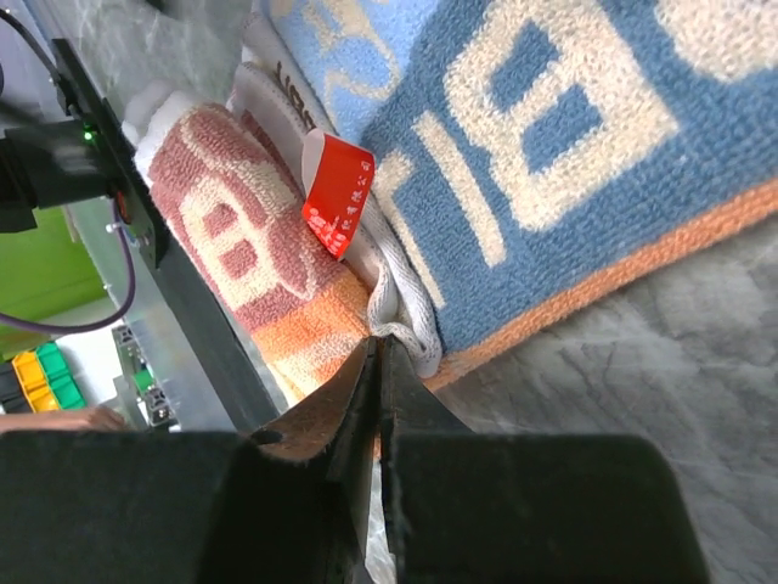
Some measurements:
Compared with the jaws, the patterned towel at (565, 145) is off to the right.
